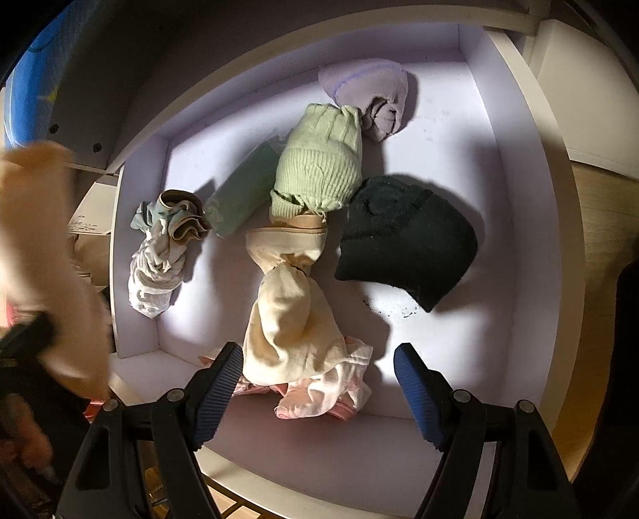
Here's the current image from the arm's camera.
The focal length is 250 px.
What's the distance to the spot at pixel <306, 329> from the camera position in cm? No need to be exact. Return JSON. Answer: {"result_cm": 14}
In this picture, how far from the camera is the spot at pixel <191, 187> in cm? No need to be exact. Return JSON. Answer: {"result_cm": 25}
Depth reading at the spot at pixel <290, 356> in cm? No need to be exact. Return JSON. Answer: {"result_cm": 13}
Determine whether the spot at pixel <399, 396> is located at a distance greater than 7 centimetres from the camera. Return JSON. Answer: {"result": true}
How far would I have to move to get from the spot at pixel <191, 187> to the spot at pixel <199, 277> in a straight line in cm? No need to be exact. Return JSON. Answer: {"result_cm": 11}
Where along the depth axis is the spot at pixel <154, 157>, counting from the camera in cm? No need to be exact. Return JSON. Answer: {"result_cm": 28}
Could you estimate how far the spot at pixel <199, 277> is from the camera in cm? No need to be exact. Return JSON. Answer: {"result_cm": 25}
